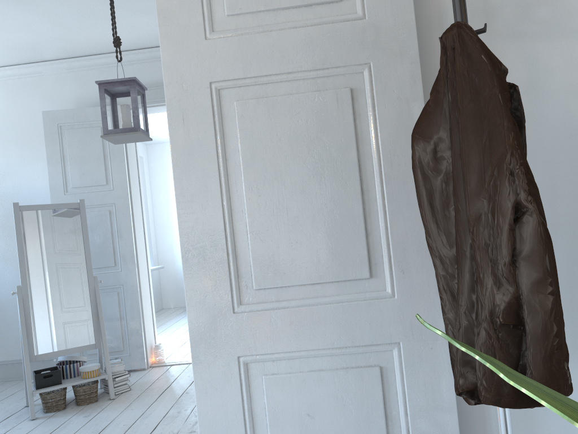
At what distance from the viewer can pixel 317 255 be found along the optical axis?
1288 mm

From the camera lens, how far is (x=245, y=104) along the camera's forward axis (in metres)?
1.30

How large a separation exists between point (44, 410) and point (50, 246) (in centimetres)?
115

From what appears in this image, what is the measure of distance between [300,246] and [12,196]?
4.17 meters

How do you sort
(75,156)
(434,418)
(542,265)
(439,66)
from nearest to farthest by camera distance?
(542,265) < (434,418) < (439,66) < (75,156)

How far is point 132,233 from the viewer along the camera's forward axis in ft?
14.5

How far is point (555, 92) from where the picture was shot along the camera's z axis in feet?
4.39

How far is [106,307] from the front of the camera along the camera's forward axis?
4.37 meters

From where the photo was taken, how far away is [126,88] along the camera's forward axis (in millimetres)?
2801

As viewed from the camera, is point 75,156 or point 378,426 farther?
point 75,156

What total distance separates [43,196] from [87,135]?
73cm

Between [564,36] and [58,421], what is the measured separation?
347cm

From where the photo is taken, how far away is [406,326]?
1.27 m

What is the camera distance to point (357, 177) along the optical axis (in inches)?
50.5

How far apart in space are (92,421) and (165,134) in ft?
17.9

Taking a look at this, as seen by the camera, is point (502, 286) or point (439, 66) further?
point (439, 66)

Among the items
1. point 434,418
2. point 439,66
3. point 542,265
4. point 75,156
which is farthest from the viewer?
point 75,156

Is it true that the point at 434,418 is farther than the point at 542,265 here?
Yes

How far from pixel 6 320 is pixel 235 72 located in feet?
14.0

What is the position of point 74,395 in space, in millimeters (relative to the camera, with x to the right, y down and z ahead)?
(-1648, 1296, 3840)

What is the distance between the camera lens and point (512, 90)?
0.95 m

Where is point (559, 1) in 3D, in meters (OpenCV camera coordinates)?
(0.72, -0.60, 1.34)

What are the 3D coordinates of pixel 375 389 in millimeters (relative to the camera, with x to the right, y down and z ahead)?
(220, 415, 1277)
